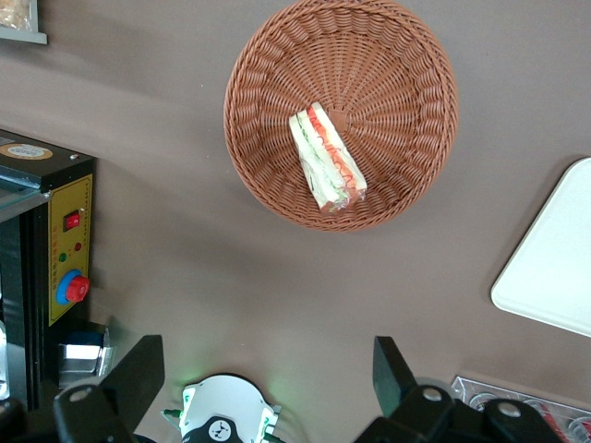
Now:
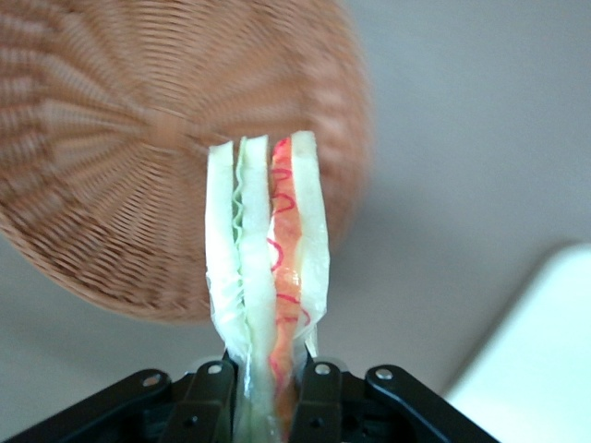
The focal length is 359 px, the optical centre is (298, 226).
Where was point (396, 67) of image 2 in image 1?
[465, 66]
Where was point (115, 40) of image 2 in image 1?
[303, 74]
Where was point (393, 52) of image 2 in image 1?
[463, 57]
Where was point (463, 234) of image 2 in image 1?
[511, 159]
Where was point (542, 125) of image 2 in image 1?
[556, 86]
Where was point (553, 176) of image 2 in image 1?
[565, 116]
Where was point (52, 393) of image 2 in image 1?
[256, 294]
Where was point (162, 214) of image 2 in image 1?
hidden
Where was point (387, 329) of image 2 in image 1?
[467, 225]
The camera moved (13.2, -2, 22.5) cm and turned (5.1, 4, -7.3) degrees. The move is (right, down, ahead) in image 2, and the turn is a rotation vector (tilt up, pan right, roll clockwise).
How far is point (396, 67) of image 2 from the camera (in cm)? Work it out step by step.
Match in image 1: (465, 66)
Lens distortion: small
With the camera's turn undone = (465, 66) rotated by (-5.1, -4, 7.3) degrees = (446, 126)
Disparity in y = 126 - 67 = 59 px
Pixels from centre = 126 - 226 = -100 px
Depth = (focal length * move down - pixels from centre * move ahead) / disparity = (359 * (-2) - (-100) * 22.5) / 59 = (-718 - (-2250)) / 59 = 1532 / 59 = 26.0 cm
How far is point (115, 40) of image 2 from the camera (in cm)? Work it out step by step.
Match in image 1: (303, 74)
Lens distortion: small
With the camera's turn undone = (303, 74) rotated by (-5.1, -4, 7.3) degrees = (295, 111)
Disparity in x = 295 - 115 = 180 px
Pixels from centre = 295 - 298 = -3 px
Depth = (focal length * move right - pixels from centre * move ahead) / disparity = (359 * 13.2 - (-3) * 22.5) / 180 = (4738.8 - (-67.5)) / 180 = 4806.3 / 180 = 26.7 cm
